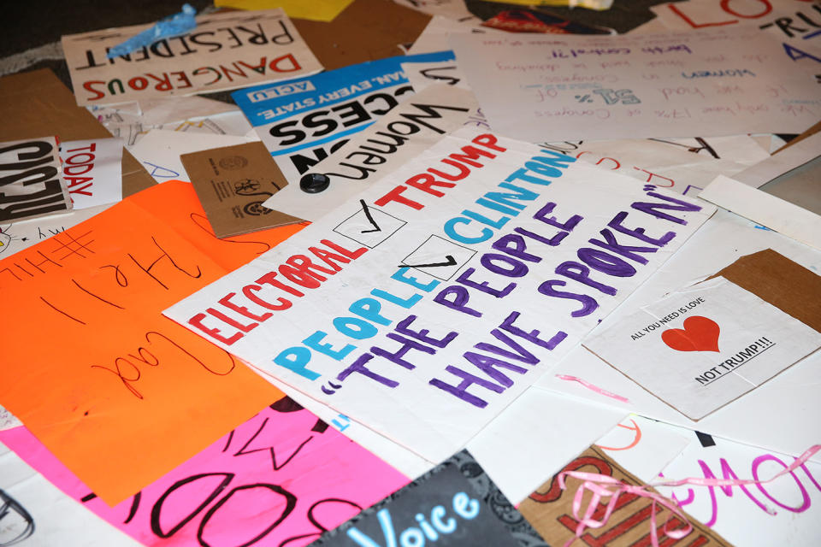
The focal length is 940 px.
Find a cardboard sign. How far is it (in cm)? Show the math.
Location: (442, 286)
Opposite edges: (198, 333), (707, 209)
Apparent size = sqrt((707 - 198)^2 + (333 - 209)^2) = 524 px
Actual size ≈ 75.0 cm
Depth = focal length * actual size / apparent size = 940 * 75.0 / 524 = 134.5 cm
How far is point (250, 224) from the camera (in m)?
1.488
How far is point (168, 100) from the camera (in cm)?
177.3
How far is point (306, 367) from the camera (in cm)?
124.6
